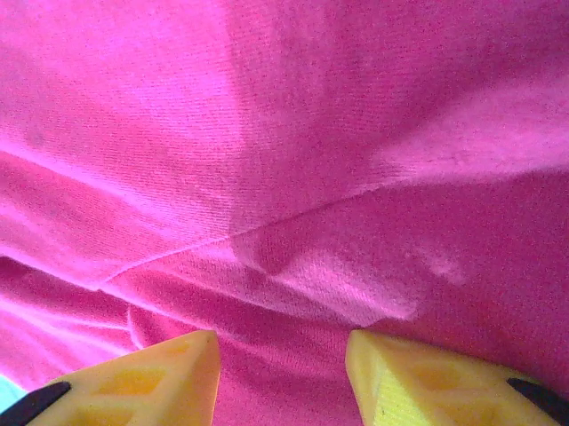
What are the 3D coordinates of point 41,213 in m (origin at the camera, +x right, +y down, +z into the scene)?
(-0.077, 0.000, 0.108)

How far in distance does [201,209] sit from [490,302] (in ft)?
0.207

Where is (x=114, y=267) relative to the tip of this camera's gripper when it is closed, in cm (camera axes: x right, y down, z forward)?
(-5.2, -1.9, 1.0)

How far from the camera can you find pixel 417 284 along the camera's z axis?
6.9 cm

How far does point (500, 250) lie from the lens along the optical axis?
0.208 feet

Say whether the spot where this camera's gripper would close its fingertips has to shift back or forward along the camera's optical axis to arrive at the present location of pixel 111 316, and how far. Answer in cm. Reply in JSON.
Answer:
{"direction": "forward", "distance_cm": 2.4}

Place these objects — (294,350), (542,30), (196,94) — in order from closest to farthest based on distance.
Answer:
(542,30) < (196,94) < (294,350)

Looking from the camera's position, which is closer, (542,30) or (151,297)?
(542,30)

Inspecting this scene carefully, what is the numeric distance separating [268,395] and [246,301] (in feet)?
0.109

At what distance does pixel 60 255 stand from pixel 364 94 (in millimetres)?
103

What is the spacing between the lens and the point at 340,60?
0.060m

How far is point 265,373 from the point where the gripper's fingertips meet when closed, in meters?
0.015

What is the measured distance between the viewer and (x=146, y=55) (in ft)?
0.239

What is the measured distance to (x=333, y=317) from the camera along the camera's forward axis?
85 millimetres

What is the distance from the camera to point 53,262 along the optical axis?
11.0 centimetres

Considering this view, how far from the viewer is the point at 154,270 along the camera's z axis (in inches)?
3.98

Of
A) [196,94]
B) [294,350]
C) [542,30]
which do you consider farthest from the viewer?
[294,350]

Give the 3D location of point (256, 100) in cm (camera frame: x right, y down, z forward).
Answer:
(-0.6, -2.2, 6.6)

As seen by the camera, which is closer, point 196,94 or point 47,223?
point 196,94

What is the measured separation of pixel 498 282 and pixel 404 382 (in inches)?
1.00

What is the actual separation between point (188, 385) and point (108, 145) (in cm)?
6.0

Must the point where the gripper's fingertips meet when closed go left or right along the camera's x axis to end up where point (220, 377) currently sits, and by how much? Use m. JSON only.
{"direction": "left", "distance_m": 0.021}

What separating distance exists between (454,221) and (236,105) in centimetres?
4.7

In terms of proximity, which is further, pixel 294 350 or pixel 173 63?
pixel 294 350

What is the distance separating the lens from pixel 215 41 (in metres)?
0.065

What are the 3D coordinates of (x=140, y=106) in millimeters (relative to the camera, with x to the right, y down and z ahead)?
(-33, -24, 78)

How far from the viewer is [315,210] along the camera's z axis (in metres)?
0.076
